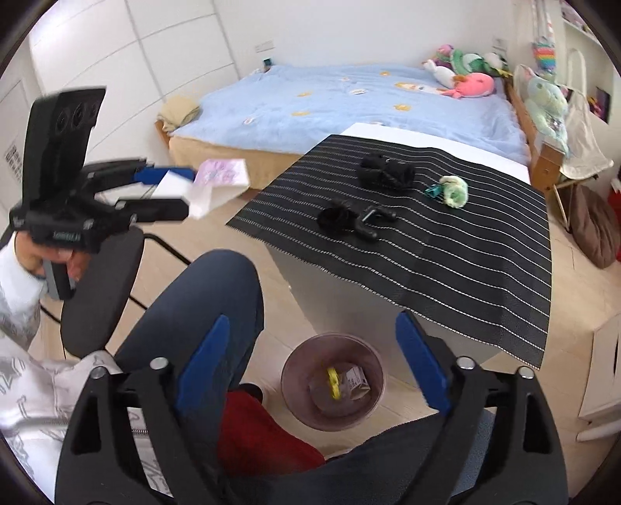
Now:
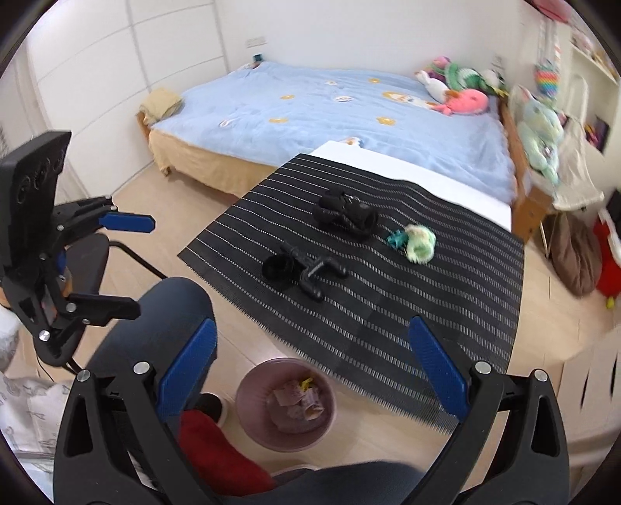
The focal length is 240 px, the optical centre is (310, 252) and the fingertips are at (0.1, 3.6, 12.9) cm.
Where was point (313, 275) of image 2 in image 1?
[365, 221]
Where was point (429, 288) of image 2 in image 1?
[469, 228]
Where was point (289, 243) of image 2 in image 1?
[338, 199]
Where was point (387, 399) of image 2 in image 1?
[453, 323]
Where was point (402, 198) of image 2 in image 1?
[431, 160]
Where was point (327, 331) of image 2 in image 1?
[387, 266]
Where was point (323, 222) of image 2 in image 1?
[366, 180]
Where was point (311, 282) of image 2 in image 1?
[366, 226]
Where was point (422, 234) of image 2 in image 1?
[456, 182]
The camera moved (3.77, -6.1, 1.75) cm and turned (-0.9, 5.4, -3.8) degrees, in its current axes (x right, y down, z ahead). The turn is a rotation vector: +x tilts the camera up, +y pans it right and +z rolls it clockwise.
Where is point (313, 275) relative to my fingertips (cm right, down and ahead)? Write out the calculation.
Same point in image 1: (365, 221)
Lens distortion: small
Without the rotation = (365, 221) rotated by (0.9, -5.4, 3.8) degrees = (344, 221)
Shift in y = 221 - 275 = -54 px
Pixels from centre = 221 - 252 = -31 px
Depth = (focal length × move down - pixels from centre × move ahead) / shift = (240 × (-6.1) - (-31) × 1.75) / (-54) = (-1464 - (-54.25)) / (-54) = -1409.75 / (-54) = 26.1 cm
Right of the camera = (x - centre x) × depth / focal length = (313 - 310) × 26.1 / 240 = 0.3 cm
Down from the camera = (y - centre y) × depth / focal length = (275 - 252) × 26.1 / 240 = 2.5 cm
From the fingertips = (right, down, depth) - fingertips = (0.3, 2.5, 26.1) - (0.1, 3.6, 12.9) = (0.2, -1.1, 13.2) cm
If I closed now, would that point be between the fingertips? no
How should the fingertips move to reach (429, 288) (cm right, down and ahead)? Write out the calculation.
Same point in image 1: (469, 228)
Lens distortion: too large to triangulate
Estimated depth ≈ 23.8 cm
Right of the camera ≈ 13.1 cm
Down from the camera ≈ 4.0 cm
From the fingertips = (right, down, depth) - fingertips = (13.1, 4.0, 23.8) - (0.1, 3.6, 12.9) = (13.0, 0.4, 10.9) cm
If I closed now, would that point be between the fingertips? no
